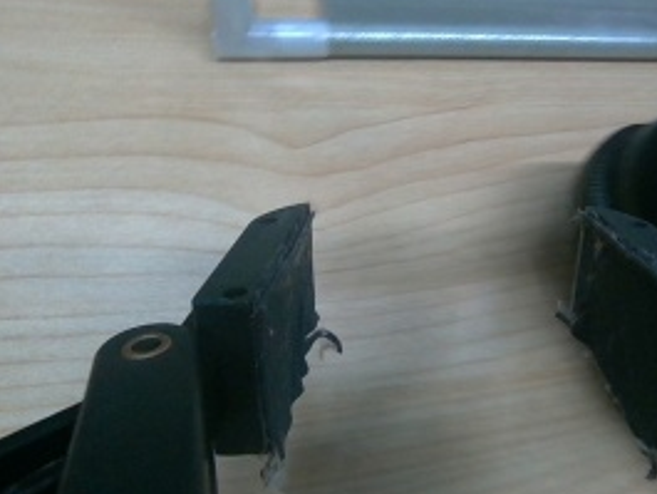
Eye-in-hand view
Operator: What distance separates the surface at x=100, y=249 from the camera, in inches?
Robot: Roughly 5.8 inches.
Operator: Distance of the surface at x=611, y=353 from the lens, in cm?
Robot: Roughly 8.7 centimetres.
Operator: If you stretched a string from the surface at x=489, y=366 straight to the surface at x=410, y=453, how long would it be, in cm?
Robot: Roughly 2.9 centimetres.
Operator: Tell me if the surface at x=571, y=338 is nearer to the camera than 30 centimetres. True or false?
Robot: True.
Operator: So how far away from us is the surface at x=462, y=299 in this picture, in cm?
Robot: Roughly 14.2 centimetres.
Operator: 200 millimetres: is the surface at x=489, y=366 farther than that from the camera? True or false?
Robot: False.
